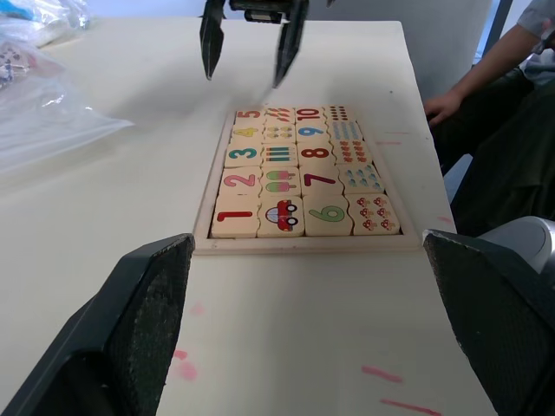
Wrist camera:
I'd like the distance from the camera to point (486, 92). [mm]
841
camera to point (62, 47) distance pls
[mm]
552
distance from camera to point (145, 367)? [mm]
65
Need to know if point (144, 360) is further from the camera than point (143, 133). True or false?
false
